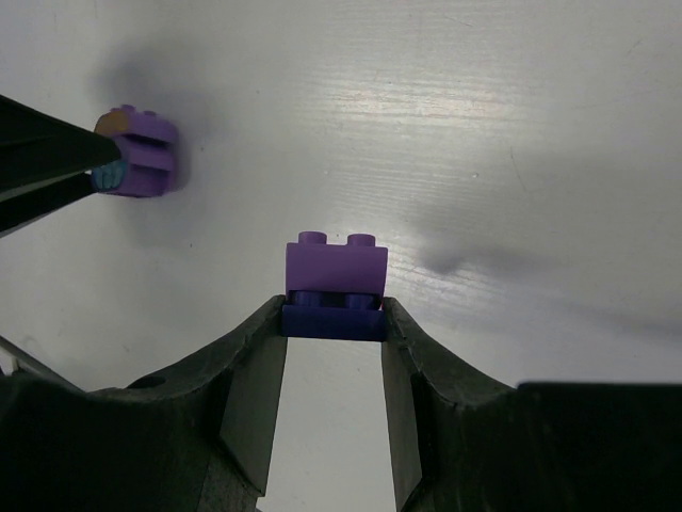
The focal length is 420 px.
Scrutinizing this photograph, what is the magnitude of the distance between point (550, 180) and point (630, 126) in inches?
1.41

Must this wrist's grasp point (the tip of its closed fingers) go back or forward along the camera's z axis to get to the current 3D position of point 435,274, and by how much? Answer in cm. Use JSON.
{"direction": "forward", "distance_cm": 7.4}

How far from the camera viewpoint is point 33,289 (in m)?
0.483

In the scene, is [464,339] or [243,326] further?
[464,339]

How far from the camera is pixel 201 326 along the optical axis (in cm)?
33.3

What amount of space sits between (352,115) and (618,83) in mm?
125

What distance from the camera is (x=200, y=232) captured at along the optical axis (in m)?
0.313

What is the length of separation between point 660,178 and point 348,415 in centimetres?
21.2

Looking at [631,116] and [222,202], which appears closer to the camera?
[631,116]

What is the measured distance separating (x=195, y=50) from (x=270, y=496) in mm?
335

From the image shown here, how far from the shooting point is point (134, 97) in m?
0.324

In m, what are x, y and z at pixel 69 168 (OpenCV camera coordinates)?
(-0.161, -0.049, 0.239)

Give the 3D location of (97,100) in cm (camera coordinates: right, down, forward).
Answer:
(-21.3, -12.9, 35.0)

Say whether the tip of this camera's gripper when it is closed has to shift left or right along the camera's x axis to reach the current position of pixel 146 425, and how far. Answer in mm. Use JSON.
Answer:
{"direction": "left", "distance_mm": 18}

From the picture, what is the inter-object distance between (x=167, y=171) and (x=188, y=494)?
0.914ft

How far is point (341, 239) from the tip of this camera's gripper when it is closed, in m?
0.103

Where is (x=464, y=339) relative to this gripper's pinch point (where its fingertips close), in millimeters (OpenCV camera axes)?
(66, 27, 72)

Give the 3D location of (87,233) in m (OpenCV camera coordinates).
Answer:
(-0.251, -0.020, 0.397)

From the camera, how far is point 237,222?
291 millimetres

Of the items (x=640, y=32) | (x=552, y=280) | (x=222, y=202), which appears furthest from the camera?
(x=222, y=202)

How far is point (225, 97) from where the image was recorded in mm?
276

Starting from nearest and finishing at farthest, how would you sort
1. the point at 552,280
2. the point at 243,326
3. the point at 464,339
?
the point at 243,326 → the point at 552,280 → the point at 464,339

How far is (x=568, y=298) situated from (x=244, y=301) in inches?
8.21

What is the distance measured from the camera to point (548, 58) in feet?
0.584

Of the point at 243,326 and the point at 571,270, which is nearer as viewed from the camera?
the point at 243,326

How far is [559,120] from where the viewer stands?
18.0 cm

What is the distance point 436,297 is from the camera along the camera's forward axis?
225mm
